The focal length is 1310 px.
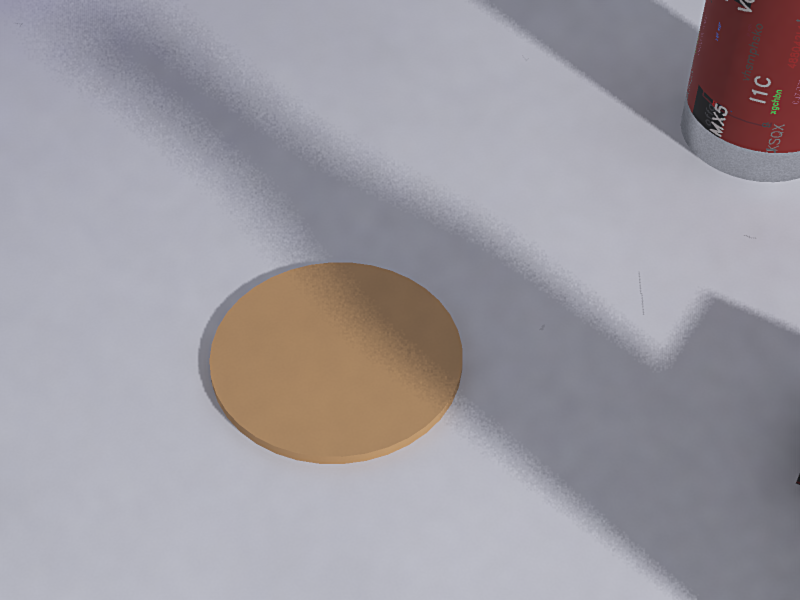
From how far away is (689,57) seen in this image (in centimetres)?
56.0

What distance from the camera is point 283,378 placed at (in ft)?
1.431

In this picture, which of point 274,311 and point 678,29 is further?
point 678,29

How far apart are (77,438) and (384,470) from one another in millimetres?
100

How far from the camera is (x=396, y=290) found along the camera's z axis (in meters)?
0.463

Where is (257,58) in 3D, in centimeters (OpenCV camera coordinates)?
(-6.1, -10.3, 55.9)

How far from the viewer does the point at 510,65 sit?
0.556 meters

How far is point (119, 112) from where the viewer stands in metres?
0.535

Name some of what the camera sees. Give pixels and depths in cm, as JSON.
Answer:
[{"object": "coaster", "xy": [336, 363], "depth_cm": 44.1}]

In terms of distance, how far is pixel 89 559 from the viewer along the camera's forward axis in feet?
1.294

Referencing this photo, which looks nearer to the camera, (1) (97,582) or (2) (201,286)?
(1) (97,582)

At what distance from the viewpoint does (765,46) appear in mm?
464

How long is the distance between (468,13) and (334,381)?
0.717 ft

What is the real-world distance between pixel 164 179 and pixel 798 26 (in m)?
0.240

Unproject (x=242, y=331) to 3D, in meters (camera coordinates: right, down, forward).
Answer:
(-0.054, 0.011, 0.450)

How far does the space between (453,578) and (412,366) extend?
79mm

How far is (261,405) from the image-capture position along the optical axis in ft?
1.406

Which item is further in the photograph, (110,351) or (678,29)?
(678,29)
